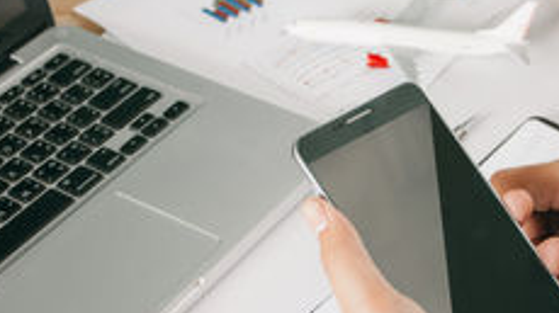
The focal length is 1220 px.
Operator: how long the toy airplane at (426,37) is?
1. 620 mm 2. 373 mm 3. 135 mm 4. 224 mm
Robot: 3. 135 mm
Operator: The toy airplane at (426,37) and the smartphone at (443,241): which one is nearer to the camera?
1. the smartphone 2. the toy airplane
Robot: 1. the smartphone
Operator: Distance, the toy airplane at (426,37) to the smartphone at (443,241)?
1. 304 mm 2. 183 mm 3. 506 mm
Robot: 2. 183 mm
